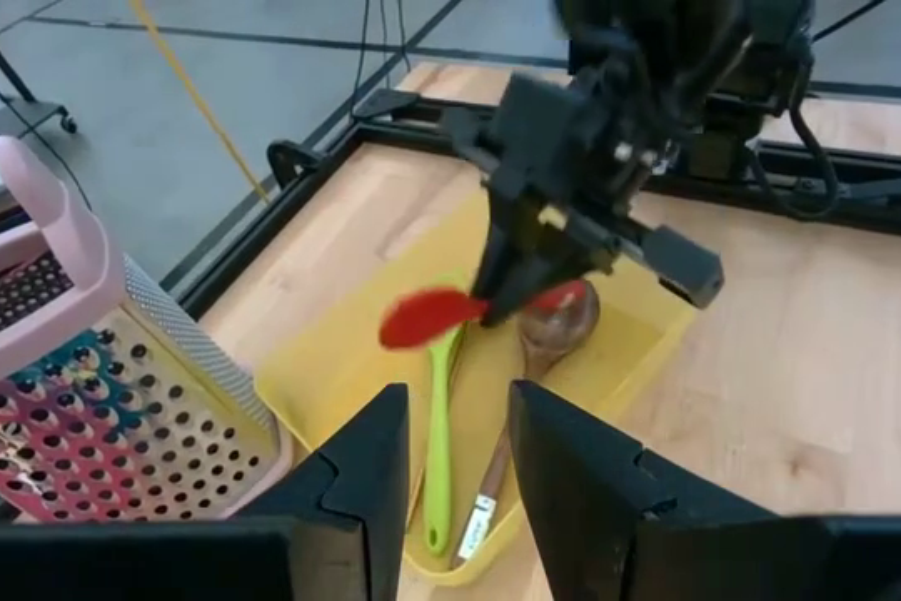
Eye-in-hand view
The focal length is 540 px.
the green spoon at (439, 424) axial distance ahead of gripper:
22 cm.
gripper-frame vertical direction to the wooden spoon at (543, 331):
Down.
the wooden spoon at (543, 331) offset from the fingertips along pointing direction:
27 cm.
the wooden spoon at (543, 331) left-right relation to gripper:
Right.
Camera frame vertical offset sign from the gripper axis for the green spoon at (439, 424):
Down.
